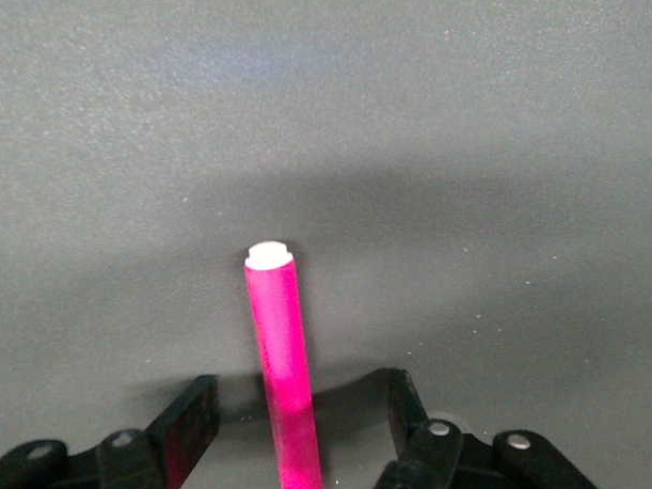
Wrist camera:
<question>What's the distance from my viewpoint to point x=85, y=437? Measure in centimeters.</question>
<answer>14.8 cm</answer>
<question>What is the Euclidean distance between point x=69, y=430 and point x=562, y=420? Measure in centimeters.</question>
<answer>18.5 cm</answer>
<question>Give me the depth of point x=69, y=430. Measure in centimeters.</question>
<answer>14.7 cm</answer>
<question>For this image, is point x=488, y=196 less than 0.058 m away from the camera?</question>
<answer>No</answer>
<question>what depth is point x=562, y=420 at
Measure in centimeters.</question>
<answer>16.0 cm</answer>
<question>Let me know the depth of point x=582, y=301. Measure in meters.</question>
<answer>0.148 m</answer>
